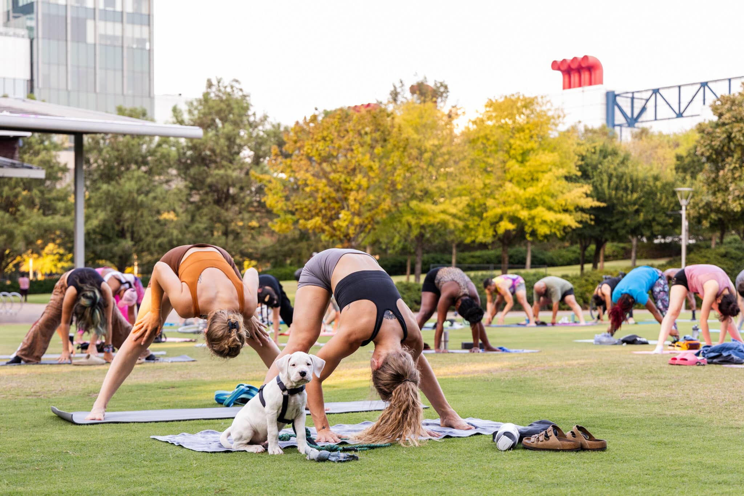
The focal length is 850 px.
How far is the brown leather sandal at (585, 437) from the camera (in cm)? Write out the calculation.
Edge pixels: (572, 428), (605, 449)
Actual span: about 28.5 cm
Span in pixels = sqrt((605 - 572)^2 + (449 - 428)^2) = 39 px
Depth = focal length * actual span / span in pixels = 850 * 28.5 / 39 = 621.2 cm
